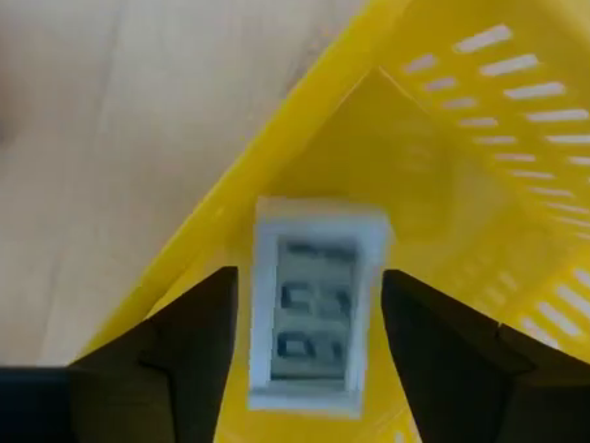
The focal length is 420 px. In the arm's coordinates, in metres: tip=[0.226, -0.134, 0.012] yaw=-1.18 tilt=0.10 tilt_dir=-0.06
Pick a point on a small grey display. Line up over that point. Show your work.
Small grey display: at (313, 305)
Where the gripper would land: (308, 286)
Offset right in the image: about 0.000 m
Offset up in the image: about 0.000 m
Image right, in the arm's axes = (cos(yaw), sin(yaw)) = (cos(-1.18), sin(-1.18)) = (0.381, -0.925)
Image up, in the arm's axes = (-sin(yaw), cos(yaw)) = (0.925, 0.381)
Move = offset right * image right + offset up * image up = 0.000 * (0.381, -0.925) + 0.000 * (0.925, 0.381) = (0.000, 0.000) m
Goal = tip + move = (0.226, -0.134) + (0.000, 0.000) = (0.226, -0.134) m
Distance to move = sqrt(0.000^2 + 0.000^2) = 0.000 m
Lined up before moving (within 0.02 m)? 0.000 < 0.02, so yes
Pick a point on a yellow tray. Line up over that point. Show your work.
Yellow tray: at (526, 170)
Where the gripper would land: (308, 286)
Offset right in the image: about 0.057 m
Offset up in the image: about 0.030 m
Image right, in the arm's axes = (cos(yaw), sin(yaw)) = (cos(-1.18), sin(-1.18)) = (0.381, -0.925)
Image up, in the arm's axes = (-sin(yaw), cos(yaw)) = (0.925, 0.381)
Move = offset right * image right + offset up * image up = 0.057 * (0.381, -0.925) + 0.030 * (0.925, 0.381) = (0.049, -0.041) m
Goal = tip + move = (0.226, -0.134) + (0.049, -0.041) = (0.275, -0.175) m
Distance to move = sqrt(0.049^2 + (-0.041)^2) = 0.064 m
Lined up before moving (within 0.02 m)? 0.064 >= 0.02, so no
